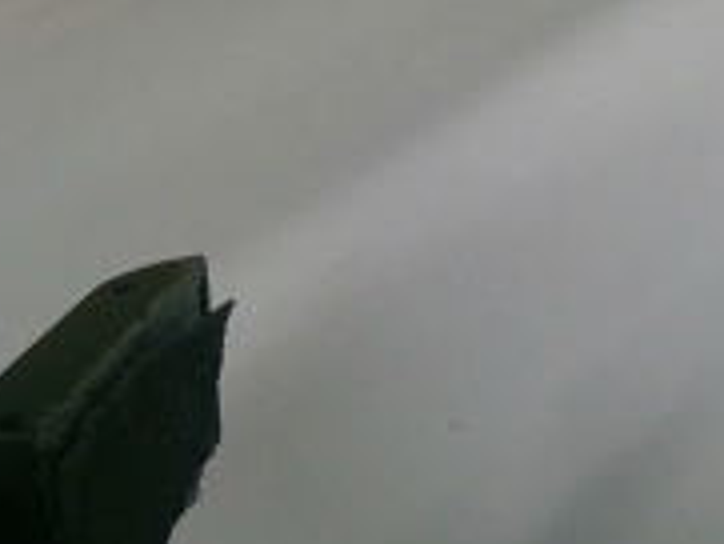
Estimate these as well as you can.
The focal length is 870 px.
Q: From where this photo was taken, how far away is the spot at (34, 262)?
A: 21.2 cm
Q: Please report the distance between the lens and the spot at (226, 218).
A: 21.2 cm
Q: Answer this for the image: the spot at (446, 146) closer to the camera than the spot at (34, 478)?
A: no
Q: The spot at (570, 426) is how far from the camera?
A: 17.8 cm
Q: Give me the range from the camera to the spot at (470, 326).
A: 19.1 cm
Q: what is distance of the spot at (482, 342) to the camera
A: 18.9 cm
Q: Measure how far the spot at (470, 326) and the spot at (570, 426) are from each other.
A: 3.1 cm
